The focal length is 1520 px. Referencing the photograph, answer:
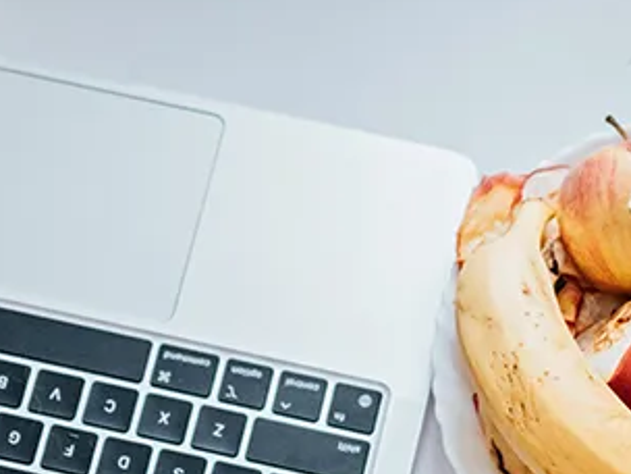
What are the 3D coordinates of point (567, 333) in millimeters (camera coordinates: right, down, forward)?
(100, 38, 603)

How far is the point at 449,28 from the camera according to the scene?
2.45 ft

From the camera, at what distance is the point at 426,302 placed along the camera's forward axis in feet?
2.25

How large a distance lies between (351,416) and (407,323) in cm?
5

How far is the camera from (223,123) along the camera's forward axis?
28.0 inches

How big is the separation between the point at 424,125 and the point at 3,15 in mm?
214

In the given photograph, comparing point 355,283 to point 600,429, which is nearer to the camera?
point 600,429

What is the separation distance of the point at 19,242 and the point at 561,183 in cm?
24

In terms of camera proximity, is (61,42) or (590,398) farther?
(61,42)

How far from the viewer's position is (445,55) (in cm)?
74

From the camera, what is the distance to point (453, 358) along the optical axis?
0.66m

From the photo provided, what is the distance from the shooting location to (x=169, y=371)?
665 mm

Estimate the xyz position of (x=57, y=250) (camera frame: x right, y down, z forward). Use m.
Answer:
(-0.12, 0.01, 0.69)

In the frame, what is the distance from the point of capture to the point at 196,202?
0.70 meters

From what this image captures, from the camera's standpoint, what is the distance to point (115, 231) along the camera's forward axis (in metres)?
0.69

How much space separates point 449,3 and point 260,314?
0.61ft

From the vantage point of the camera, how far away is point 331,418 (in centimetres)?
66

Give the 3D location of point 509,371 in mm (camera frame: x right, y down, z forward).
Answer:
(77, 53, 602)

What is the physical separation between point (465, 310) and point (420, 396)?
0.06 meters

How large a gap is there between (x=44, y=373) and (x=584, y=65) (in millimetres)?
297
